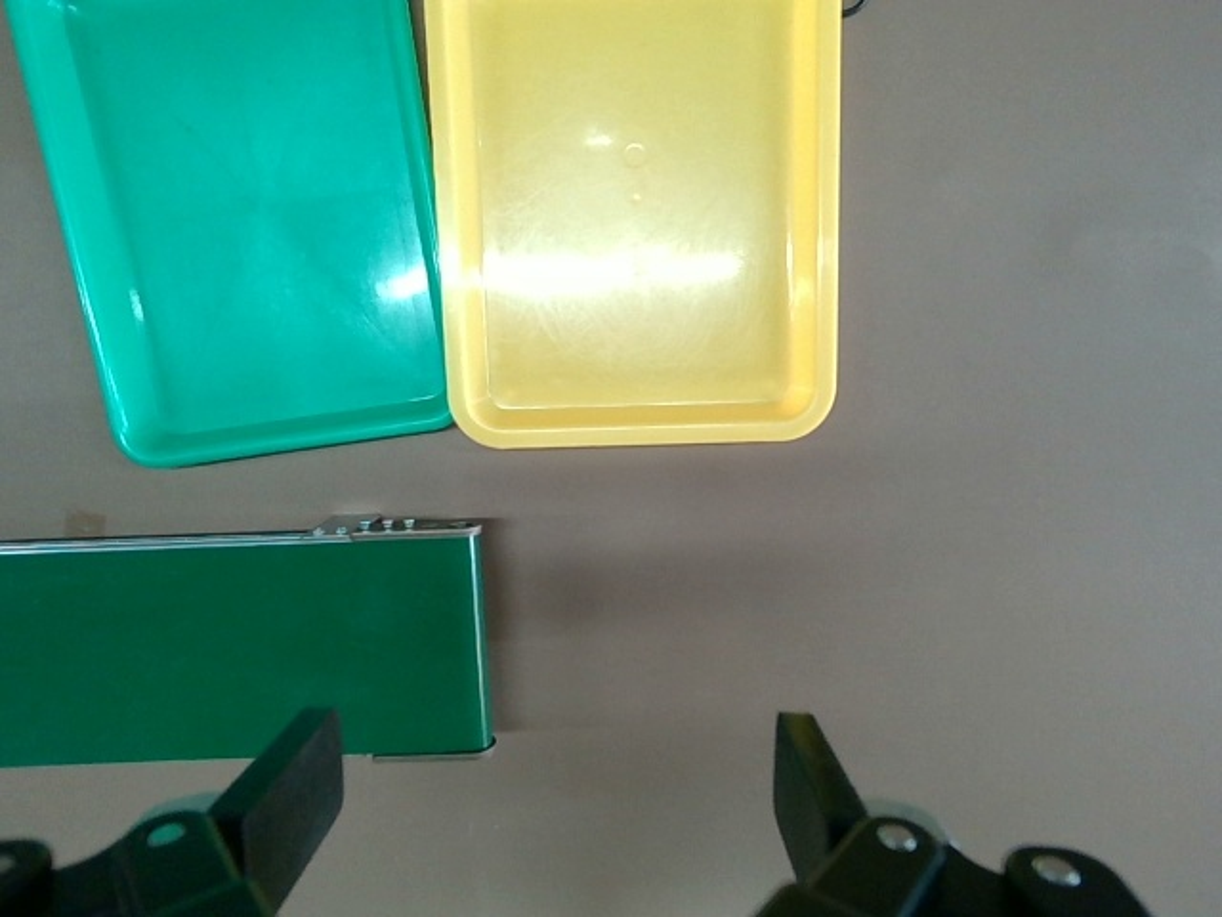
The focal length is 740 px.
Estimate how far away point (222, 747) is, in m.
0.50
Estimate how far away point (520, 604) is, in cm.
55.4
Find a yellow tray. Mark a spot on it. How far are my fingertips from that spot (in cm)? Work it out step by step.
Where the fingertips would meet: at (567, 730), depth ≈ 16.4 cm
Yellow tray: at (638, 151), depth ≈ 50.3 cm
Forward = object depth - fingertip depth = 50.3 - 16.4 = 33.9 cm
Right of the fingertips ≈ 2.6 cm
Down from the fingertips ≈ -27.2 cm
Total distance = √(forward² + right² + down²) = √(33.9² + 2.6² + (-27.2)²) = 43.5 cm
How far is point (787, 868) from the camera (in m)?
0.59
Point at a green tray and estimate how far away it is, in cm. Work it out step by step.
Pixel: (235, 144)
Opposite edges: (66, 237), (431, 185)
Apparent span = √((431 - 66)² + (237 - 185)²) = 369 px
Actual span ≈ 24.6 cm
Depth = focal length · actual span / apparent span = 740 · 24.6 / 369 = 49.3 cm
